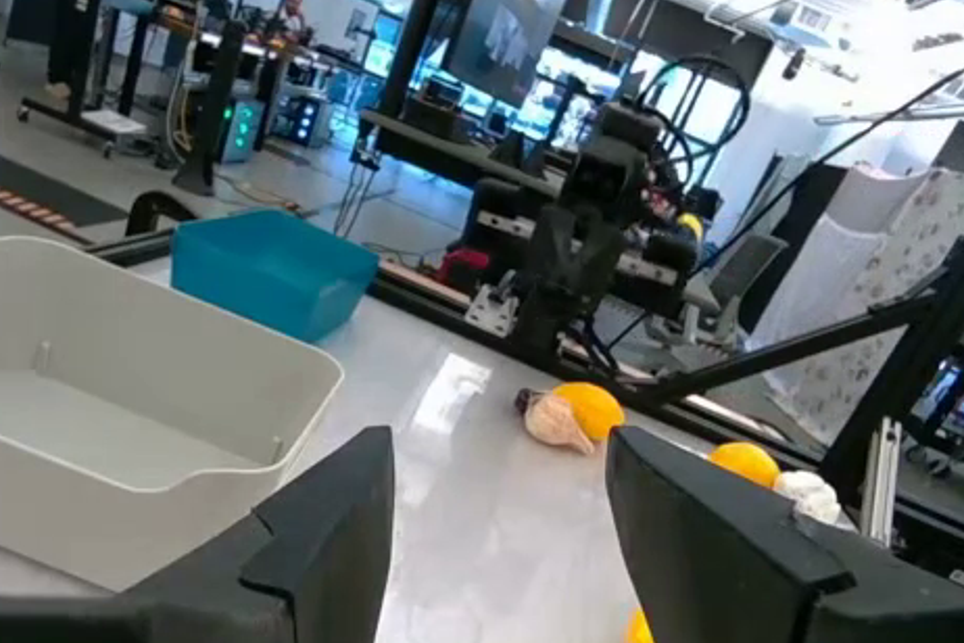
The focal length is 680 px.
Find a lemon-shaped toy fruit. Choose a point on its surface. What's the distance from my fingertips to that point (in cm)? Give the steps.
Where the fingertips would meet: pixel (504, 471), depth ≈ 11.0 cm
Lemon-shaped toy fruit: pixel (750, 451), depth ≈ 58.4 cm
Ahead = object depth - fingertip depth = 58.4 - 11.0 = 47.4 cm
Right of the fingertips ≈ 25.7 cm
Down from the fingertips ≈ 6.7 cm
Distance = sqrt(ahead^2 + right^2 + down^2) = sqrt(47.4^2 + 25.7^2 + 6.7^2) = 54.3 cm
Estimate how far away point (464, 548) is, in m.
0.40
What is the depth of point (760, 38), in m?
4.05
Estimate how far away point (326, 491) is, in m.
0.08
